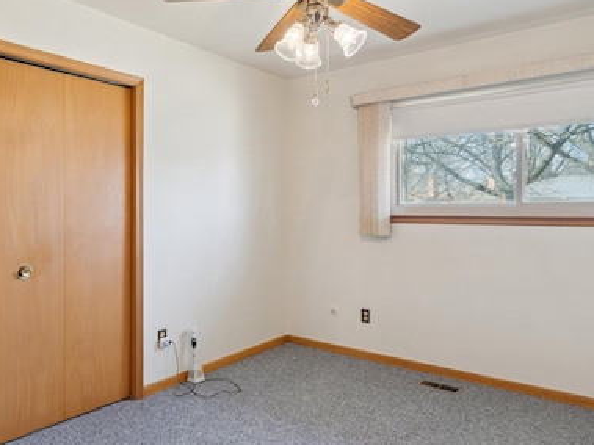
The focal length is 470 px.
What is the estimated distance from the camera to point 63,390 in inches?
103

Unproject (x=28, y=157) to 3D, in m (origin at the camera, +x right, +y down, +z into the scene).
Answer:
(-1.44, -0.35, 2.44)

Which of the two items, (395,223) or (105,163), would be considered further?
(395,223)

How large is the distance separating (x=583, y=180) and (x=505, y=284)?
2.63 ft

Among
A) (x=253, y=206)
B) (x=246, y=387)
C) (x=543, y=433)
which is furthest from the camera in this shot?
(x=253, y=206)

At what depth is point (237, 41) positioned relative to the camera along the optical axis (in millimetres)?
3262

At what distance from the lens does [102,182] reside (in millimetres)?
2804

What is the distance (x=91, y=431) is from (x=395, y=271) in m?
2.37

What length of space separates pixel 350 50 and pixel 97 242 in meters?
1.83

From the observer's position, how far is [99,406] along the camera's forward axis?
280 centimetres

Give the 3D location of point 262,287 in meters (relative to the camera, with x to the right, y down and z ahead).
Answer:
(-0.31, 0.56, 4.03)

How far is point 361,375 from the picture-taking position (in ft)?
11.4

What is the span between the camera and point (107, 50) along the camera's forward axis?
9.14 feet

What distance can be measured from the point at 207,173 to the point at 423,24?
1766 mm

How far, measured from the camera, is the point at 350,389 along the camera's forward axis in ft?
10.5

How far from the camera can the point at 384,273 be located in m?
3.76

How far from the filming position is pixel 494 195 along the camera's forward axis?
3398 millimetres

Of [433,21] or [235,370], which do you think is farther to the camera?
[235,370]

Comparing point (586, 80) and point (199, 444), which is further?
point (586, 80)

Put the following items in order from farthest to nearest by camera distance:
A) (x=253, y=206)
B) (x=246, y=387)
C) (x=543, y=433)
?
(x=253, y=206) > (x=246, y=387) > (x=543, y=433)

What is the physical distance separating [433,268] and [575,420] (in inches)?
49.0

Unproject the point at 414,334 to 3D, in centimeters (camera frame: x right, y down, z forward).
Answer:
(88, 85, 363)

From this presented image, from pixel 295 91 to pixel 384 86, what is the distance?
875 mm
